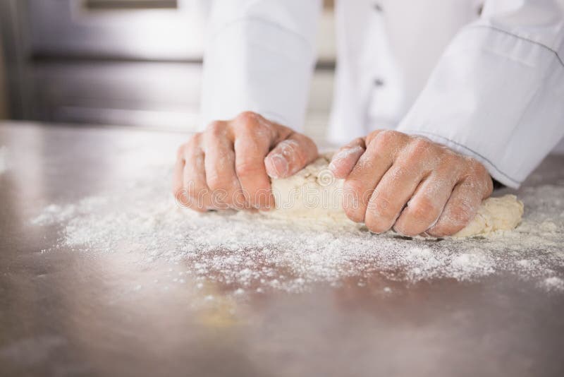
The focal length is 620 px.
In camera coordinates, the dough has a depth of 0.43 m.
